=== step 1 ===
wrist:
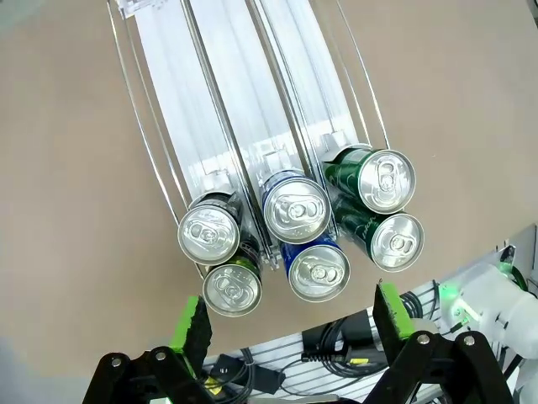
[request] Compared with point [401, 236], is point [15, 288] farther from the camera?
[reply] yep
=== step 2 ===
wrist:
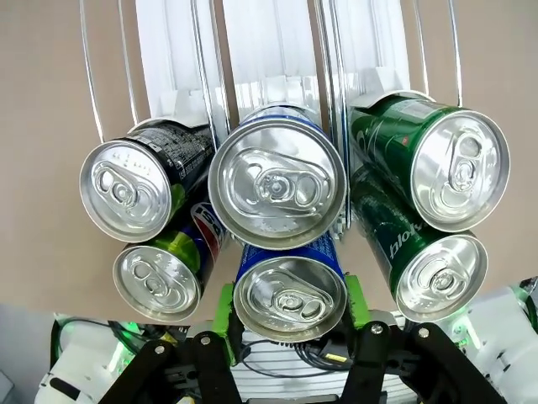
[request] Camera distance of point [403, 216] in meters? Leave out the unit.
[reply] 0.147
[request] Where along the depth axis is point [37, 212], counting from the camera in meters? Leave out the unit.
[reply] 0.286
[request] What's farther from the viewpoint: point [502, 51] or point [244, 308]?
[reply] point [502, 51]
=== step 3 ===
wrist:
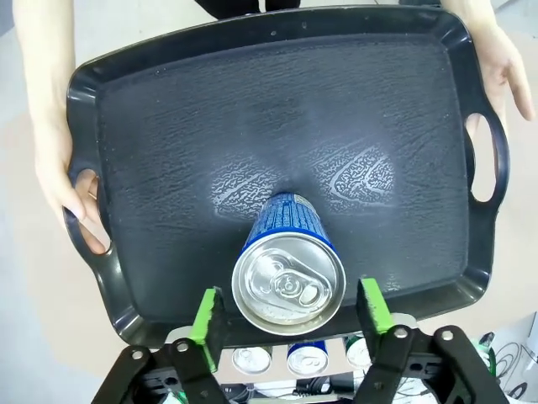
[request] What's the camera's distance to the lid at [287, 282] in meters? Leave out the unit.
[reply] 0.126
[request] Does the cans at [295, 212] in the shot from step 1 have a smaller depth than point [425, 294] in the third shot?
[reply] yep
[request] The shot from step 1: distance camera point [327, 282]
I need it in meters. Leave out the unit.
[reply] 0.240
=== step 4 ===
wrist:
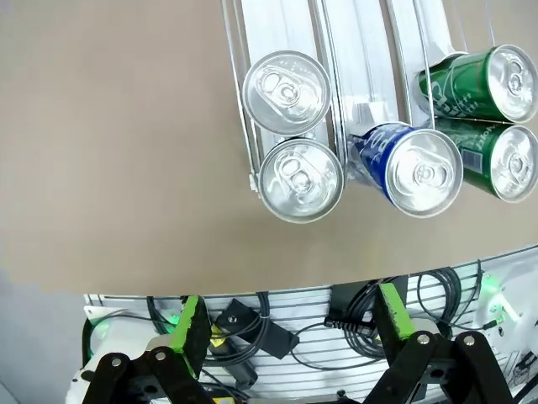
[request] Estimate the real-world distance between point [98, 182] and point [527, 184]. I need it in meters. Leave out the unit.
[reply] 0.421
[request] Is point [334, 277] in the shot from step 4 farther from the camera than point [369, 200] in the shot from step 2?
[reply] yep
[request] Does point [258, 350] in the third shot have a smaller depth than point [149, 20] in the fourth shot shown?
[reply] nope
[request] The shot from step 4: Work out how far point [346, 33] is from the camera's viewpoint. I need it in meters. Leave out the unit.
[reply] 0.257
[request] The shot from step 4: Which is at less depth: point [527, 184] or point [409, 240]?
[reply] point [527, 184]
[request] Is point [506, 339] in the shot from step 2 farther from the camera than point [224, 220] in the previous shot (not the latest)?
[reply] yep
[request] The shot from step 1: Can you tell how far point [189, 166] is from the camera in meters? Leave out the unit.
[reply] 0.348
